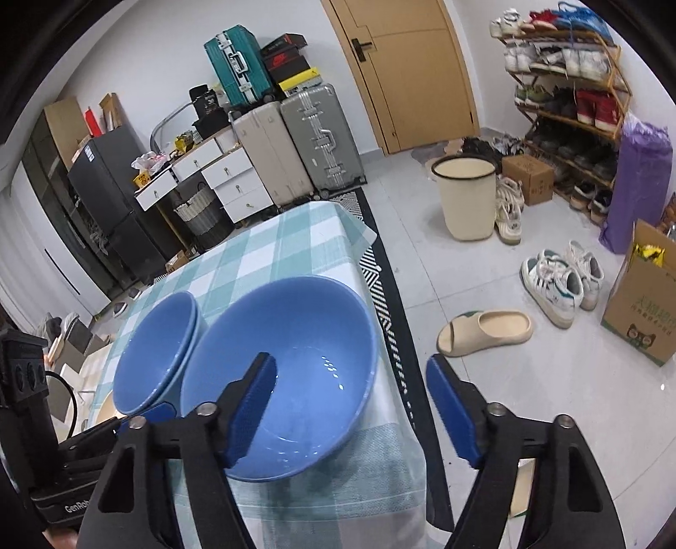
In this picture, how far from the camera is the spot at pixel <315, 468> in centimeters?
It's roughly 20.3 cm from the lens.
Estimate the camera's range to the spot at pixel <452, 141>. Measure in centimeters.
Around 205.4 cm.
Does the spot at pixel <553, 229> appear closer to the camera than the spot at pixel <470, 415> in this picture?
no
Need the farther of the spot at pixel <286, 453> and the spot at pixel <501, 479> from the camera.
Looks like the spot at pixel <286, 453>.
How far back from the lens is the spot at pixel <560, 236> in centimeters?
87.4 cm, roughly.
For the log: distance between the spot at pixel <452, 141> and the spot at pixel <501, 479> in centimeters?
About 266.7 cm, straight-line.
